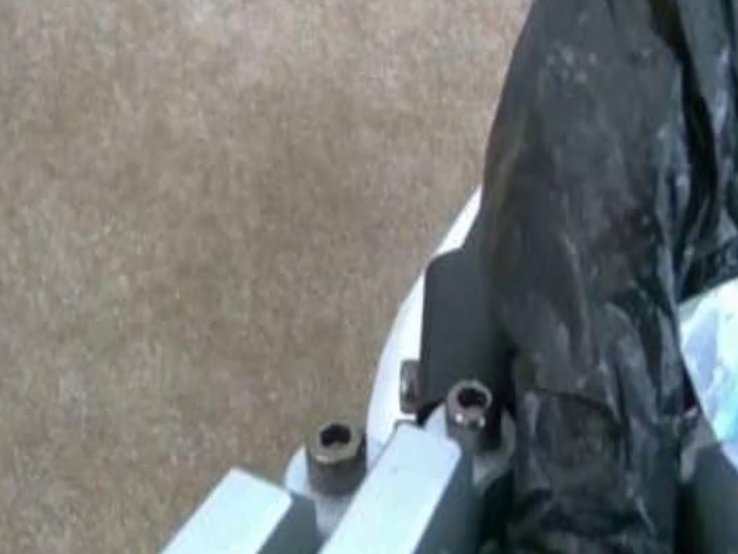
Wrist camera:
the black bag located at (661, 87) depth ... 9 centimetres
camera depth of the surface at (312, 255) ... 46 centimetres
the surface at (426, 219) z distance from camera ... 48 centimetres
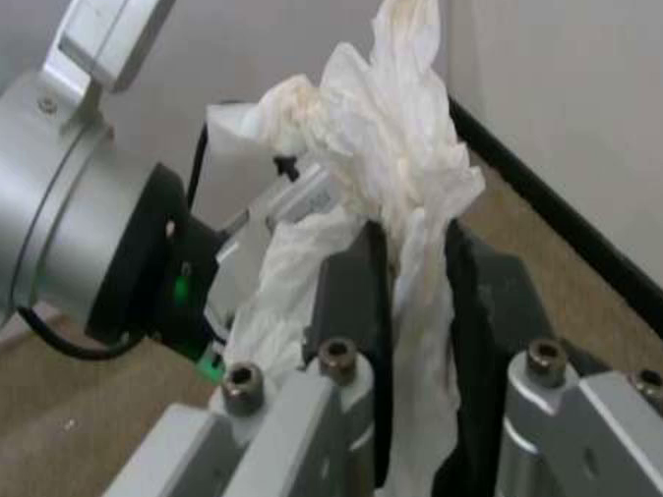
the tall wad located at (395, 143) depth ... 13 centimetres
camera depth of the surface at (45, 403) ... 77 centimetres
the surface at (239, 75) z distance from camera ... 82 centimetres
